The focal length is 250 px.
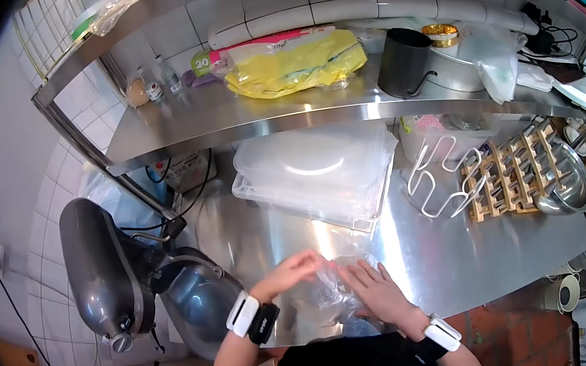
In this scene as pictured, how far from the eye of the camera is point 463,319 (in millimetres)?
935

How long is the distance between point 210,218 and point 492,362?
1.707 m

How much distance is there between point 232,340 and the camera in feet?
1.067

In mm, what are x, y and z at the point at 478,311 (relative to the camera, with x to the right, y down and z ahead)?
(987, 707, 926)

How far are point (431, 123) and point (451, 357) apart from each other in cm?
57.9

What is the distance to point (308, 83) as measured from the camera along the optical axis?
386 millimetres

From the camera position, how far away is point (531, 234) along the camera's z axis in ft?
1.737

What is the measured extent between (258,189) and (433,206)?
47.3 cm

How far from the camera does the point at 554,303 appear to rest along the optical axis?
19.88 inches

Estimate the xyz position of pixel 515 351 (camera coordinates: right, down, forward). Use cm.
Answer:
(123.1, 97.8, 70.6)

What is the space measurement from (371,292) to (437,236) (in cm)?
32.8

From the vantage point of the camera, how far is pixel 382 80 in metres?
0.368

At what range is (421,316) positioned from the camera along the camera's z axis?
32.5cm

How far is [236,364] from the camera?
0.299 metres

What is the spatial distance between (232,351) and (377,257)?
1.137m

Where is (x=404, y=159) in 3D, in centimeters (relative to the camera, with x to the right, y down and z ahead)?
(32.4, -7.3, 66.9)

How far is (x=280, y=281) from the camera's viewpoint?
1.260 ft
